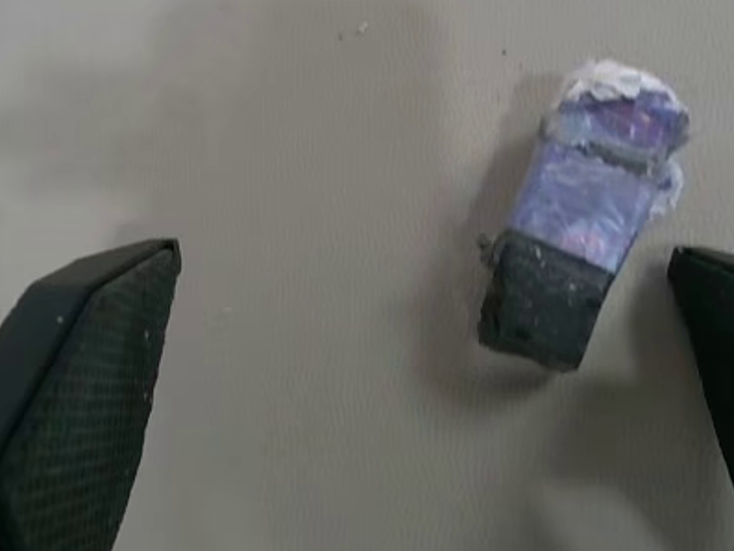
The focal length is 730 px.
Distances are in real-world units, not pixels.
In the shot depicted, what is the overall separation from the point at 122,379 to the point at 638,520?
2.63 inches

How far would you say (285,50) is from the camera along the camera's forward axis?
12.7 cm

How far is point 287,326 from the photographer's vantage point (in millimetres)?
112

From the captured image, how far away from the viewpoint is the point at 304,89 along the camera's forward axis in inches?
4.88

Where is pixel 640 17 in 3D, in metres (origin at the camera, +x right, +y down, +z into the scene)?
(0.042, -0.040, 0.109)

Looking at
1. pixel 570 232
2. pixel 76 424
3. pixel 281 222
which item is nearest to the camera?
pixel 76 424

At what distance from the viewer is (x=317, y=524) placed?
0.341 feet

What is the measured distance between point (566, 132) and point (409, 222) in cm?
2.7

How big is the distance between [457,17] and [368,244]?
4.1cm

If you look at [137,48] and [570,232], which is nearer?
[570,232]

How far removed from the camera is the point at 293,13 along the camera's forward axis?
129 millimetres

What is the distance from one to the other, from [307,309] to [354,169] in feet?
0.08

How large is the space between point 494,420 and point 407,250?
0.092ft

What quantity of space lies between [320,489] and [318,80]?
6.6cm

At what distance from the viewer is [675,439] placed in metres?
0.10

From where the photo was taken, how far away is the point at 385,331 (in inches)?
4.28

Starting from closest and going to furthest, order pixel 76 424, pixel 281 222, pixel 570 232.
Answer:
pixel 76 424 < pixel 570 232 < pixel 281 222

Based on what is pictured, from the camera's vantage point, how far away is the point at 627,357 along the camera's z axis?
0.331 ft

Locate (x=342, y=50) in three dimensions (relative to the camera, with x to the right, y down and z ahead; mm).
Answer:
(-4, -39, 124)

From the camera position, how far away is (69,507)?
0.233 ft

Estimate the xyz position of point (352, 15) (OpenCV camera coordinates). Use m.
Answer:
(-0.003, -0.046, 0.125)
